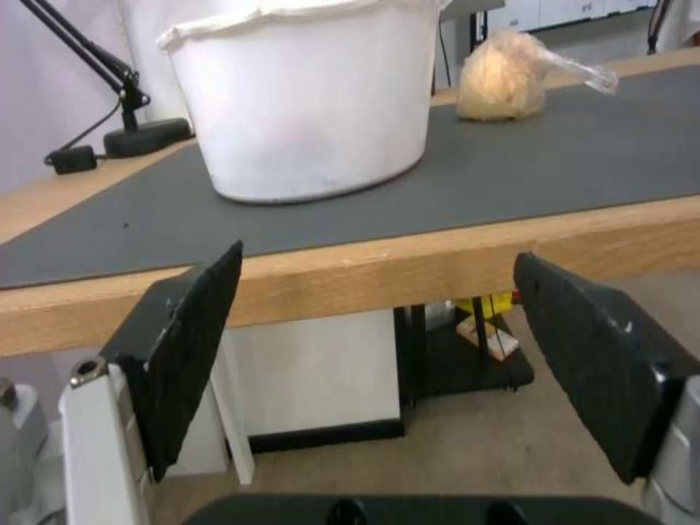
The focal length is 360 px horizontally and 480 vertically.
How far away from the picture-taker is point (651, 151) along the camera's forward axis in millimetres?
240

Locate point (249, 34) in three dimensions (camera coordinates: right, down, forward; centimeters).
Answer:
(-5.5, -9.5, 19.7)

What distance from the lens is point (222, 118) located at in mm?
228

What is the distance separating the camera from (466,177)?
24.7 cm

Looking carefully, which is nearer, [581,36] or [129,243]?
[129,243]

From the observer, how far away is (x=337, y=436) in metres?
1.104

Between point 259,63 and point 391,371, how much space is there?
0.929 meters

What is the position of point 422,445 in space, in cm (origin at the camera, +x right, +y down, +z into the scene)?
(22.2, 40.6, 105.9)

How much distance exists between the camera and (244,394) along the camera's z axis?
107.6cm

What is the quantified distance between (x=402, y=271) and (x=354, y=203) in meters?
0.069

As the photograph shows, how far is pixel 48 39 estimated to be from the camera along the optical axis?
685mm

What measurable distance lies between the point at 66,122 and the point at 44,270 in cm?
67.4

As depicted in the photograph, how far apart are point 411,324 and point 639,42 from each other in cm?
315.6

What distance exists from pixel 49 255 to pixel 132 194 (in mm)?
114

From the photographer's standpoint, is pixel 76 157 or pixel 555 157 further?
pixel 76 157

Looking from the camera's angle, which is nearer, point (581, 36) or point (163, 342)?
point (163, 342)

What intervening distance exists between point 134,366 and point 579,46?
375.4cm

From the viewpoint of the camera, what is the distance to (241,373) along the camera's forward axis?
3.468 feet

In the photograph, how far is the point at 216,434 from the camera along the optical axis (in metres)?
1.083

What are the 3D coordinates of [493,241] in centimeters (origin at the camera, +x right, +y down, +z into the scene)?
(7.0, -0.8, 17.2)

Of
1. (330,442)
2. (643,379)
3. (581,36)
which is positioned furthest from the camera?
(581,36)

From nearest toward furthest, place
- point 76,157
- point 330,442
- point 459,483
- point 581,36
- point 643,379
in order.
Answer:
point 643,379
point 76,157
point 459,483
point 330,442
point 581,36

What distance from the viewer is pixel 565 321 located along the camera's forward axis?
0.321 feet
